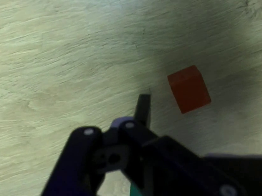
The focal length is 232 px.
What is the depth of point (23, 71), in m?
0.278
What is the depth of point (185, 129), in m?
0.325
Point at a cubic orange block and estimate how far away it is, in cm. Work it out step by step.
Position in the image: (190, 91)
Endpoints: (181, 70), (197, 108)
Size in pixels = √((197 − 181)² + (108 − 70)²) = 41 px
True size ≈ 5.1 cm
Distance from the camera = focal length × true size ÷ size in pixels = 232 × 5.1 ÷ 41 = 28.9 cm
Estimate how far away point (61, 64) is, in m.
0.280
